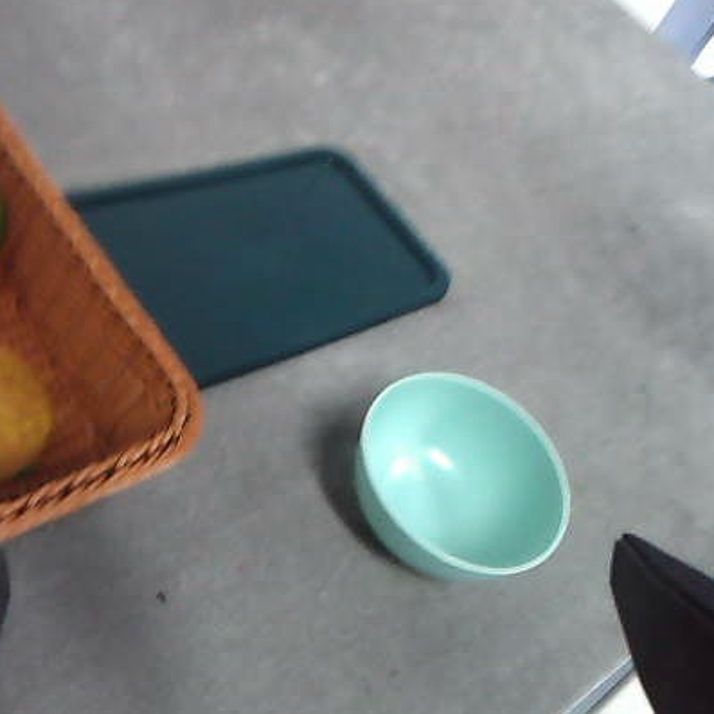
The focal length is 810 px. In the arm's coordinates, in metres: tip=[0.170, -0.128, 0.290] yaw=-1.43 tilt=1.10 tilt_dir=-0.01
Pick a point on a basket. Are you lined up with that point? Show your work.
Basket: pixel (112, 322)
Spot straight below the gripper: below the picture
Gap right in the picture ~ -0.046 m
Gap up in the picture ~ 0.228 m
Picture right, in the arm's axes = (cos(yaw), sin(yaw)) = (cos(-1.43), sin(-1.43)) = (0.140, -0.990)
Picture up, in the arm's axes = (-sin(yaw), cos(yaw)) = (0.990, 0.140)
Move = gap right * picture right + gap up * picture up = -0.046 * (0.140, -0.990) + 0.228 * (0.990, 0.140) = (0.219, 0.077) m
Goal = tip + move = (0.170, -0.128) + (0.219, 0.077) = (0.389, -0.051) m
Length of the move = sqrt(0.219**2 + 0.077**2) = 0.232 m
Lined up (within 0.02 m)? 0.232 >= 0.02, so no
